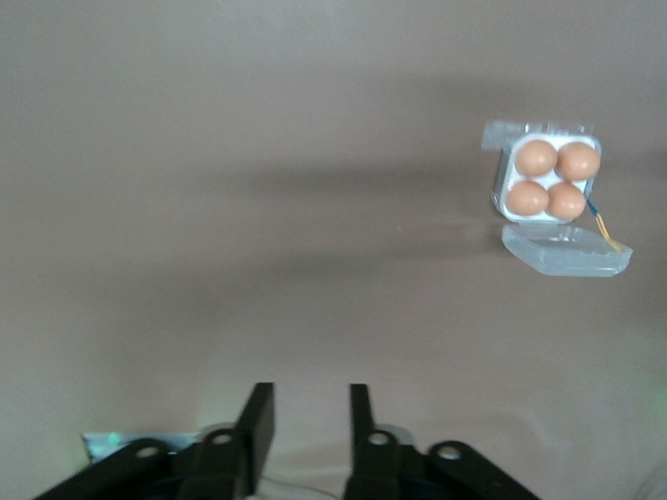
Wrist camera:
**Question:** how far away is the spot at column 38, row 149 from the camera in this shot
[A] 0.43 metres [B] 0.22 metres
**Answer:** A

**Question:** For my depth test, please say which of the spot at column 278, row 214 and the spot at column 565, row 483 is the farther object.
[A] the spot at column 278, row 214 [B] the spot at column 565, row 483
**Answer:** B

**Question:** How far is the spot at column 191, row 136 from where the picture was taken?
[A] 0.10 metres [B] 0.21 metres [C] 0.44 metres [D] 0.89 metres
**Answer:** C

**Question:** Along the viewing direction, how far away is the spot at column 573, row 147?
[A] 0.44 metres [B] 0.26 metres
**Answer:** A

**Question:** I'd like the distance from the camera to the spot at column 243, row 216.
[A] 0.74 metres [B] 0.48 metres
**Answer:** B

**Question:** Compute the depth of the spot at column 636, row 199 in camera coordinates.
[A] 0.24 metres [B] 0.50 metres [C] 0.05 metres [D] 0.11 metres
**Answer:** B

